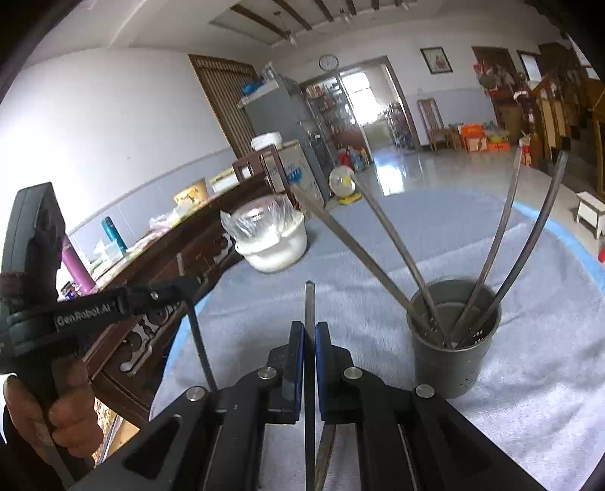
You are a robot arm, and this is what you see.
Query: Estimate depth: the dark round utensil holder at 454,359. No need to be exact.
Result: Maybe 0.13 meters.
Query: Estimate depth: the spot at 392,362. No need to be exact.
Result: Maybe 0.24 meters.
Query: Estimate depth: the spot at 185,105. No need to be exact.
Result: Maybe 1.67 meters.
